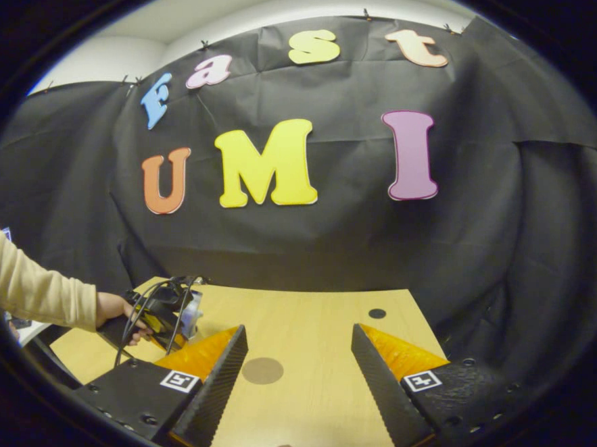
Let me know whether the square black-and-white code marker at 178,381 is farther from the camera than 5 inches. No.
Depth of the surface at 375,136 from the viewer? Roughly 22.7 inches.
Estimate how far from the lens the surface at 292,117 is. Roughly 25.5 inches.
Estimate depth: the surface at 288,231. Roughly 27.7 inches.
The surface at 142,154 and the surface at 374,286: which of them is farther from the lens? The surface at 142,154.
Is the camera closer to the surface at 280,151 than to the surface at 282,353? No.
Give an estimate of the distance between the square black-and-white code marker at 178,381 and the surface at 288,231. Roughly 25.5 inches.
